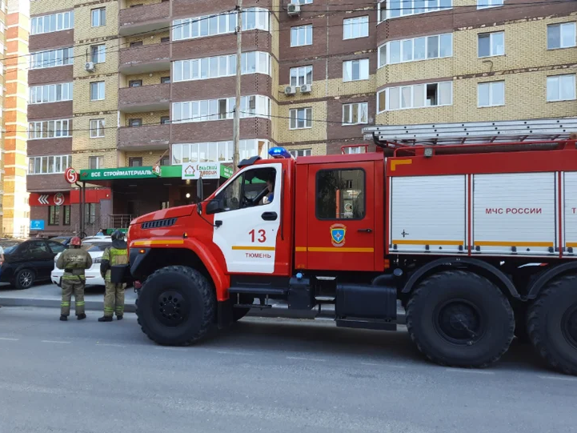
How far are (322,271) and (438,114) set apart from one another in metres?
17.9

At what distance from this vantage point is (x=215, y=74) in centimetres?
2504

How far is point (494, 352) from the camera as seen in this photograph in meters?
5.06

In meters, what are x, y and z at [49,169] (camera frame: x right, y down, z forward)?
(-17.29, -3.41, 30.23)

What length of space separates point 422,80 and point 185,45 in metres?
14.4

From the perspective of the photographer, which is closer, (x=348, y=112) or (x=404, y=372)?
(x=404, y=372)

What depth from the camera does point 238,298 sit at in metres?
6.27

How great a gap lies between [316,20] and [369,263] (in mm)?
23658

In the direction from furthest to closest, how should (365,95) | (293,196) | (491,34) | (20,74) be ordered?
(20,74), (365,95), (491,34), (293,196)

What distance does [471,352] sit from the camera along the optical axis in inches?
202

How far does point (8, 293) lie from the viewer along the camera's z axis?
11.2 m

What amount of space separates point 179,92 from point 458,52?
15952 mm

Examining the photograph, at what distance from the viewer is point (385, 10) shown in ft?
73.5

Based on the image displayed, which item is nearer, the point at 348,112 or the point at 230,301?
the point at 230,301

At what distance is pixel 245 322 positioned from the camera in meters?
7.87

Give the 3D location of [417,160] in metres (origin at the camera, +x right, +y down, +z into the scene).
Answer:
(1.66, -0.72, 5.41)

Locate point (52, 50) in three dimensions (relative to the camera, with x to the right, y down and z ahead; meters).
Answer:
(-17.26, -12.17, 30.59)

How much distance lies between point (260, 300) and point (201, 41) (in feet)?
75.6

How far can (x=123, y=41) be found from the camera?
28646 millimetres

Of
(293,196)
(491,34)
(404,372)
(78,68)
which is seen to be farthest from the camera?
(78,68)

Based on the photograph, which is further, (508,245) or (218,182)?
(218,182)

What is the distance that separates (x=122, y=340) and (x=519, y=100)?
20.7 m

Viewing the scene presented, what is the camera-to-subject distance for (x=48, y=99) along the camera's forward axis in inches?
1211
